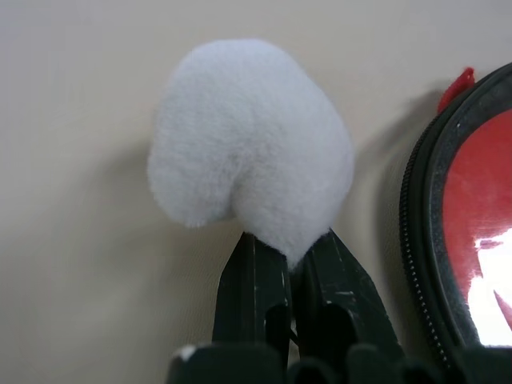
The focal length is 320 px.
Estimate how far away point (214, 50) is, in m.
0.071
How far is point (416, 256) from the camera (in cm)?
9.8
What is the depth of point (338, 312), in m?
0.060
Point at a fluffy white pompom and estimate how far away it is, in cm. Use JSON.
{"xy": [253, 146], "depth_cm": 6.7}
